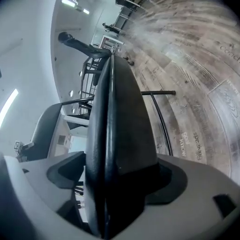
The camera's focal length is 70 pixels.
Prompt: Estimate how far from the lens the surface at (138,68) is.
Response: ~31.3 inches

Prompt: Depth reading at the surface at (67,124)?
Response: ~29.8 inches

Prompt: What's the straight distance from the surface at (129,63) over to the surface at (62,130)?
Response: ~50.3 inches

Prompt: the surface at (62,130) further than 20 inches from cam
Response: Yep

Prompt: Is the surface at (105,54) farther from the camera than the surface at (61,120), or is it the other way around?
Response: The surface at (105,54)

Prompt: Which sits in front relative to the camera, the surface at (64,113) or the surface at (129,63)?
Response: The surface at (129,63)

